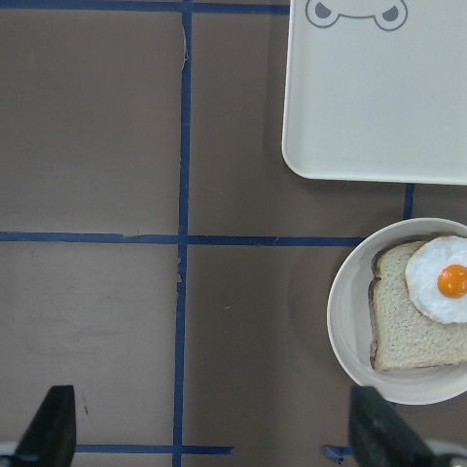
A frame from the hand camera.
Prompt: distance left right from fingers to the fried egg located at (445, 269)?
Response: For the fried egg located at (445, 269): 262 mm right.

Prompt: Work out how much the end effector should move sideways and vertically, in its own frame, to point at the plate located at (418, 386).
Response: The in-plane displacement from the gripper axis to the plate located at (418, 386) amounts to 249 mm right and 142 mm down.

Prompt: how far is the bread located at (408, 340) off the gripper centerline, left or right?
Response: For the bread located at (408, 340): 231 mm right.

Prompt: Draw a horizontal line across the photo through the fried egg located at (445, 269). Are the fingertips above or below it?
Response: The fingertips appear below the fried egg located at (445, 269) in the photo.

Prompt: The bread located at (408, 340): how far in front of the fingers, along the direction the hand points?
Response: 307 mm in the pointing direction.

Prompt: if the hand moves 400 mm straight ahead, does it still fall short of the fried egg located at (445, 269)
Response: no

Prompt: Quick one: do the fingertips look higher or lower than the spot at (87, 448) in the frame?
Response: The fingertips are higher in the frame.

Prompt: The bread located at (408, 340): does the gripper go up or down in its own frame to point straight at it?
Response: To aim directly at the bread located at (408, 340), the end effector must shift, in its own frame, down.

